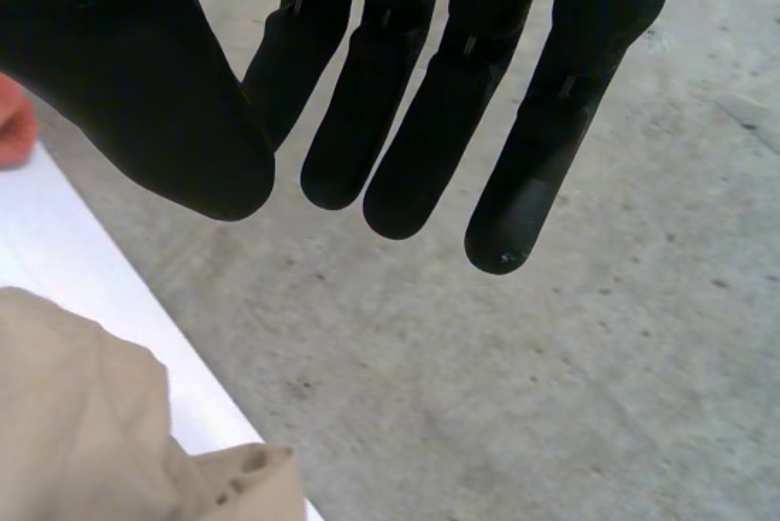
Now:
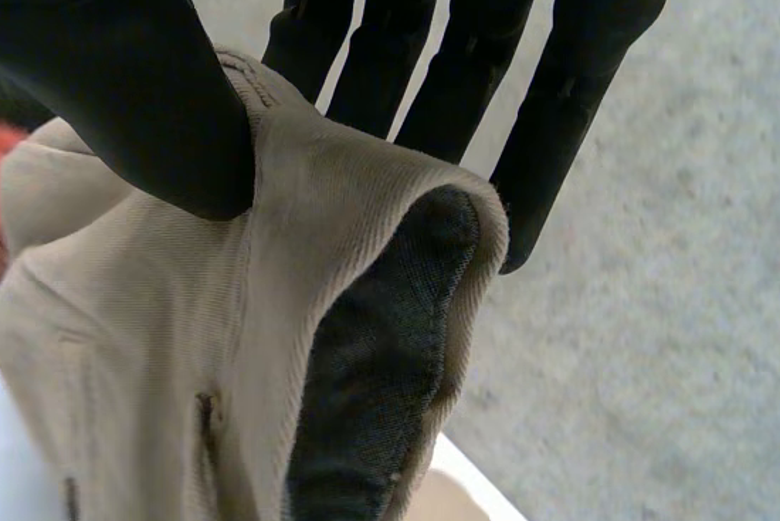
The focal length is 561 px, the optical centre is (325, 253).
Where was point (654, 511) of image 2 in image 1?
[459, 519]
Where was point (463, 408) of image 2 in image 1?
[277, 397]
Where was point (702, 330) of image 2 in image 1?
[527, 329]
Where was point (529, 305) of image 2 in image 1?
[361, 289]
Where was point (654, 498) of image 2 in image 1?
[461, 505]
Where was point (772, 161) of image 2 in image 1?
[607, 163]
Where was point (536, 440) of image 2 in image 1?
[350, 438]
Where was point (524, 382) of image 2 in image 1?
[345, 373]
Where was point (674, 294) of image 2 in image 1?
[504, 289]
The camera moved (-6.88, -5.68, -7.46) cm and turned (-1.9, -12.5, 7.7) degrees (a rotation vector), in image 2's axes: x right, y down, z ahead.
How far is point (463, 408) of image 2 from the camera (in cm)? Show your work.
In image 1: (277, 397)
Lens distortion: small
Without the rotation = (277, 397) rotated by (1.9, 12.5, -7.7) degrees = (418, 375)
Shift in x = 418 - 463 = -45 px
Pixels from centre = 418 - 325 = 93 px
Depth = (focal length · move right - pixels from centre · move ahead) / shift = (561 · (-6.88) - 93 · (-7.46)) / (-45) = (-3859.68 - (-693.78)) / (-45) = -3165.9 / (-45) = 70.4 cm
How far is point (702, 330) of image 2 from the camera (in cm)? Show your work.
In image 1: (527, 329)
Lens distortion: small
Without the rotation = (527, 329) rotated by (1.9, 12.5, -7.7) degrees = (687, 278)
Shift in y = 278 - 330 = -52 px
Pixels from centre = 278 - 253 = 25 px
Depth = (focal length · move down - pixels from centre · move ahead) / shift = (561 · (-5.68) - 25 · (-7.46)) / (-52) = (-3186.48 - (-186.5)) / (-52) = -2999.98 / (-52) = 57.7 cm
